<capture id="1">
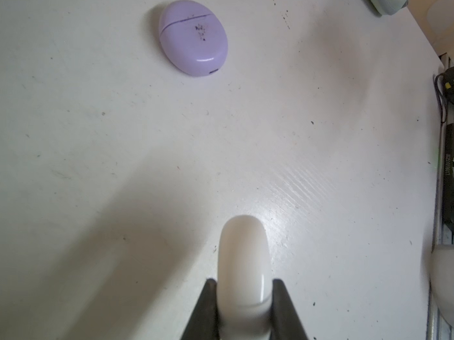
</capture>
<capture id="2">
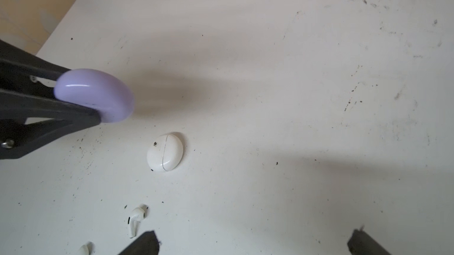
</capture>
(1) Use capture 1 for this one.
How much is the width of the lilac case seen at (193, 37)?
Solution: approx. 0.047 meters
